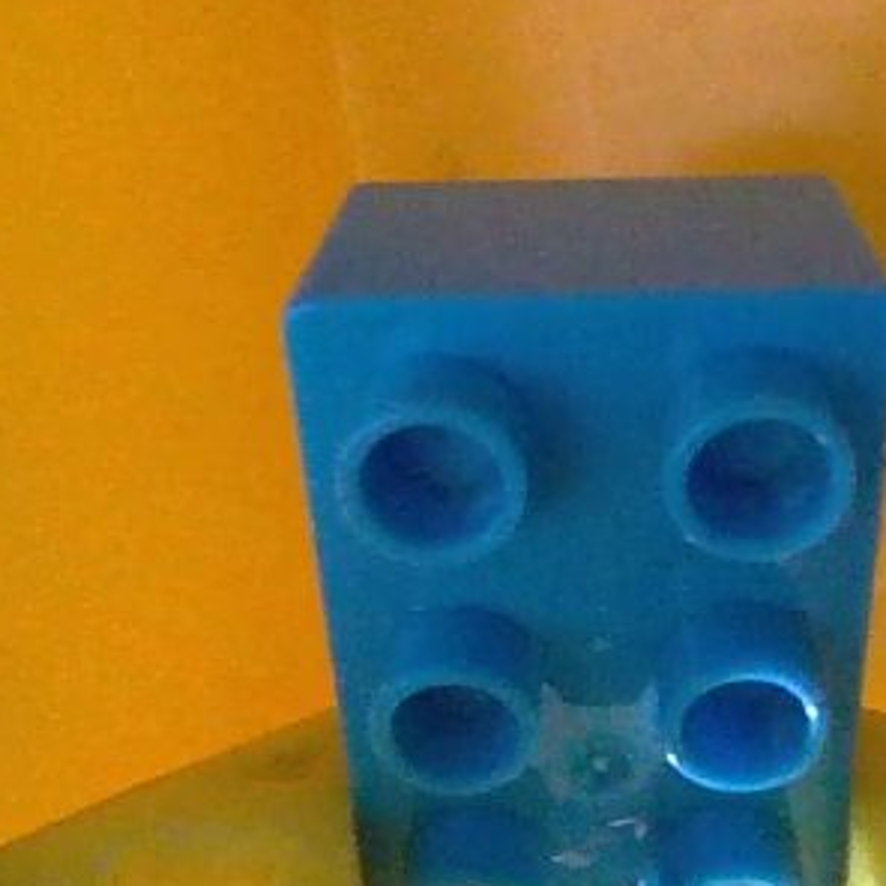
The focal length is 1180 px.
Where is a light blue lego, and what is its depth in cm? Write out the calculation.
Pixel: (594, 594)
Endpoints: (327, 610), (872, 610)
Size in pixels = 872 - 327 = 545 px
Physical size: about 3.2 cm
Depth = focal length * physical size / size in pixels = 1180 * 3.2 / 545 = 6.9 cm
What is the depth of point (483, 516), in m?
0.063
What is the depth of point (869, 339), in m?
0.063
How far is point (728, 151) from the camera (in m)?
0.121
